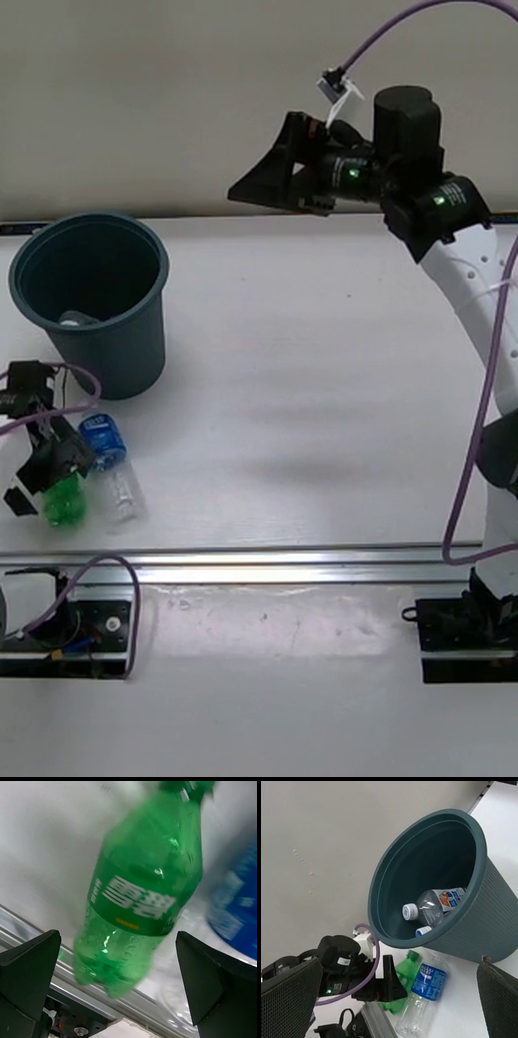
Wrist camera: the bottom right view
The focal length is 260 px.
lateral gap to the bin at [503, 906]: 6 inches right
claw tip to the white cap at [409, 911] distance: 13 inches
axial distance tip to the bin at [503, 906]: 9 inches
